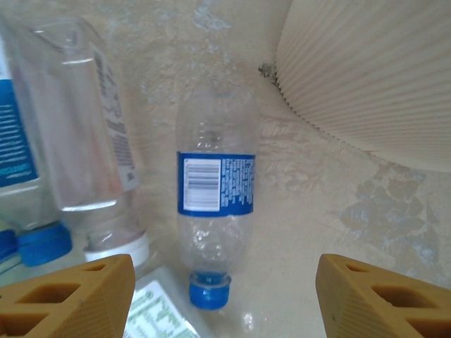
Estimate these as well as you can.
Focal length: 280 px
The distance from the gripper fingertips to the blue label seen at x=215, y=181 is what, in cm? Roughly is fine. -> 9
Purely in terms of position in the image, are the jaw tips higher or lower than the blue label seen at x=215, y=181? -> lower
